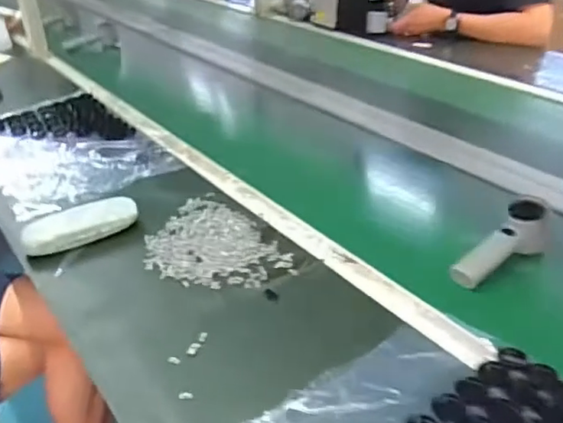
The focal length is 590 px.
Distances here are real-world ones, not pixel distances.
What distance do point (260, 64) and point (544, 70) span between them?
761 millimetres

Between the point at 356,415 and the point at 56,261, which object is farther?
the point at 56,261

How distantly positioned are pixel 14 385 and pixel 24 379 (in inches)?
0.69

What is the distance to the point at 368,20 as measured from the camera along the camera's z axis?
1620mm

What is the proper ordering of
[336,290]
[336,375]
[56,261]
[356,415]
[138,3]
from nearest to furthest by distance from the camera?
1. [356,415]
2. [336,375]
3. [336,290]
4. [56,261]
5. [138,3]

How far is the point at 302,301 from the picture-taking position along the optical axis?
68.5cm

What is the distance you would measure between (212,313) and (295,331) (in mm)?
99

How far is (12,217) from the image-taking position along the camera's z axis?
898 millimetres

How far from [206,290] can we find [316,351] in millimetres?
158

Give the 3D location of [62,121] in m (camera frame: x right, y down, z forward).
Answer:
(-0.423, -0.173, 1.131)

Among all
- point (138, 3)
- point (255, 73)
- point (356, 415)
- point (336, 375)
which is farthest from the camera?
point (138, 3)

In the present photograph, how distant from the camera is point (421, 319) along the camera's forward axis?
0.64 meters

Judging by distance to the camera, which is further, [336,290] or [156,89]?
[156,89]

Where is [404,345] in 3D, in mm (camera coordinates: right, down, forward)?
(128, 140, 611)

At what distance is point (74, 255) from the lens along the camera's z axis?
0.78 m

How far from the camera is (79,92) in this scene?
1.24 meters

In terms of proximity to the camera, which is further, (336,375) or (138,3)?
(138,3)

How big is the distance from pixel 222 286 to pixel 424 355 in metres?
0.25

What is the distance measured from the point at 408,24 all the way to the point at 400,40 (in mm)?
51

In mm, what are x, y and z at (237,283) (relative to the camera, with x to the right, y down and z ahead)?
(-54, 87, 714)

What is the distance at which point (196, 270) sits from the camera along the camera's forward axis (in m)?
0.74

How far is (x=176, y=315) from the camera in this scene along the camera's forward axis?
67.1 cm

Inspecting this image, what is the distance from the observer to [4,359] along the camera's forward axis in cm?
89.7
